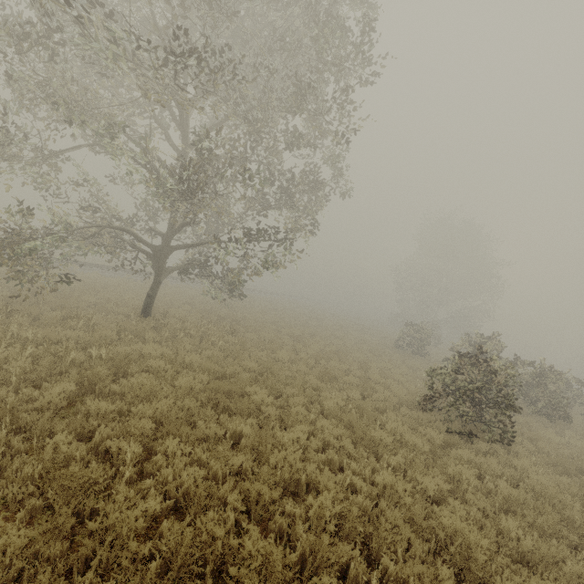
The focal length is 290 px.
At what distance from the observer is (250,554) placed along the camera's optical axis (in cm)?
365

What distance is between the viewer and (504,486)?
6867 millimetres

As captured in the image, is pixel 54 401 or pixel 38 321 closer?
pixel 54 401

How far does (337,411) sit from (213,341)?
616cm

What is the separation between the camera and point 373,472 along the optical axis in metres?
6.60

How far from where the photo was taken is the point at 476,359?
9672 mm

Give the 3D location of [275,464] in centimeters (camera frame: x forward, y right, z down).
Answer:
(543, -31, 320)

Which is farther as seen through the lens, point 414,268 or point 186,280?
point 414,268

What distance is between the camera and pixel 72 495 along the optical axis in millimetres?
3895

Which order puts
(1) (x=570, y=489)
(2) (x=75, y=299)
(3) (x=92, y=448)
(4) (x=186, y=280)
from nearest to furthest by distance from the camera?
(3) (x=92, y=448), (1) (x=570, y=489), (2) (x=75, y=299), (4) (x=186, y=280)

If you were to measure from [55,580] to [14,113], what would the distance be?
37.4ft

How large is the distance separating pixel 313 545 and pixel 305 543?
0.15 metres

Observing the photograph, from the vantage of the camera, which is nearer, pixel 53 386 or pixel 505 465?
pixel 53 386

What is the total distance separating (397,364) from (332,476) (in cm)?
1396

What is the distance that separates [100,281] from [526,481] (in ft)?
78.3

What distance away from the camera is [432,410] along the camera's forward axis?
10.5 metres

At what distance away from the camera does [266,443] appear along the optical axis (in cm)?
600

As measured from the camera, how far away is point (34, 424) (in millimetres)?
5301

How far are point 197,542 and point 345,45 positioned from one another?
13.0 m

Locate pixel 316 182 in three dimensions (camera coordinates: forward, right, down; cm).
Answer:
(1374, 114, -517)

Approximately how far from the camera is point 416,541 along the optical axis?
4.39 metres

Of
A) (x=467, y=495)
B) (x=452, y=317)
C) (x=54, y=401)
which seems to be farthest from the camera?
(x=452, y=317)

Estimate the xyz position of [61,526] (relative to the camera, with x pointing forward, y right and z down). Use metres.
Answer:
(3.44, -2.71, 2.76)
